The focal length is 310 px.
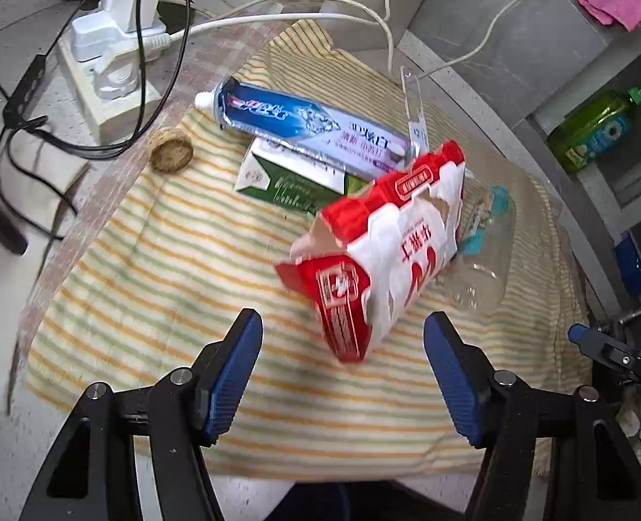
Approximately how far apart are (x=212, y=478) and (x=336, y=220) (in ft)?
0.512

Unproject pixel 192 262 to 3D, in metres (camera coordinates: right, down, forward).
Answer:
(-0.074, 0.002, 0.167)

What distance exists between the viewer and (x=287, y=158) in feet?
0.575

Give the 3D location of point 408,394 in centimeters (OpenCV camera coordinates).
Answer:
(5.9, 9.2, 19.1)

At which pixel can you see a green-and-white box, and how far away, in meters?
(290,181), 0.187 meters

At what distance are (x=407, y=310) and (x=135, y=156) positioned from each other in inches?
8.88

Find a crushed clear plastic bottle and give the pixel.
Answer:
[483,241]

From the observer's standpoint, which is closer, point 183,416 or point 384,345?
point 183,416

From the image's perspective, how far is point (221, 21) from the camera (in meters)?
0.181

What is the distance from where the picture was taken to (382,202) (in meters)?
0.143

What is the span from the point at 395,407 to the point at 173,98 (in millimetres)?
274

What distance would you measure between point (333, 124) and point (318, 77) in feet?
0.504

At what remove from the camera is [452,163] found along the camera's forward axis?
18.0 centimetres

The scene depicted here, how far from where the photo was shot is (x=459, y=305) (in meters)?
0.253

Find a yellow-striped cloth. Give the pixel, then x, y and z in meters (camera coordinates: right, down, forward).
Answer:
[179,271], at (-0.079, 0.007, 0.161)

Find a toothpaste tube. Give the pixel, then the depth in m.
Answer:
[310,123], 0.188 m

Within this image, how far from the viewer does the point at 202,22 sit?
253 mm

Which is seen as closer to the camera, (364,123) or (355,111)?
(364,123)

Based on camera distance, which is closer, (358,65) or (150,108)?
(150,108)

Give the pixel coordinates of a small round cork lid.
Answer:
(170,149)

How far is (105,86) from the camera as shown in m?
0.150

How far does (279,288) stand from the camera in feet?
0.601

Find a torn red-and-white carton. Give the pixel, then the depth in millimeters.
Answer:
(380, 251), 142 millimeters
